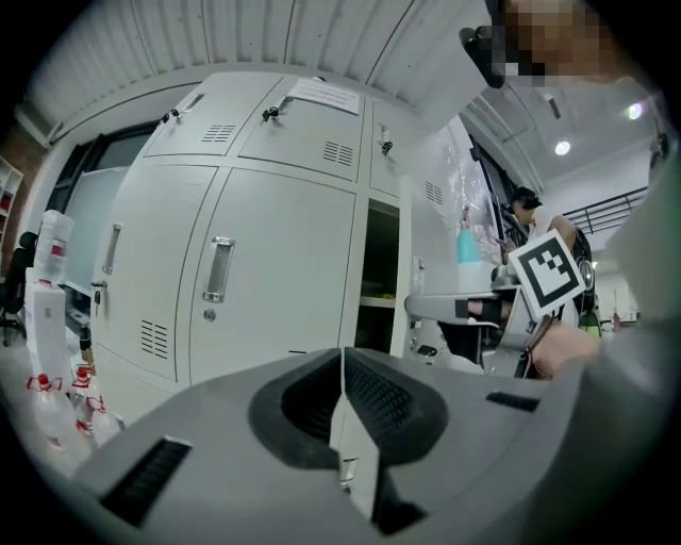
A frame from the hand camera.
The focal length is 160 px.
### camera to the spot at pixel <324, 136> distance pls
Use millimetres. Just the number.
321

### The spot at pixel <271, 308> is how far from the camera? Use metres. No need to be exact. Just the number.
0.25

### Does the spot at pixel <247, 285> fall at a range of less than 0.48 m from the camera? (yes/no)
yes

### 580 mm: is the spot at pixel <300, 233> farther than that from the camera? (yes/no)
no

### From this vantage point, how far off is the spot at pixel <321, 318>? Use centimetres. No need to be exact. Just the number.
27

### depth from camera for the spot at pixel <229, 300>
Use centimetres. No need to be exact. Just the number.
23

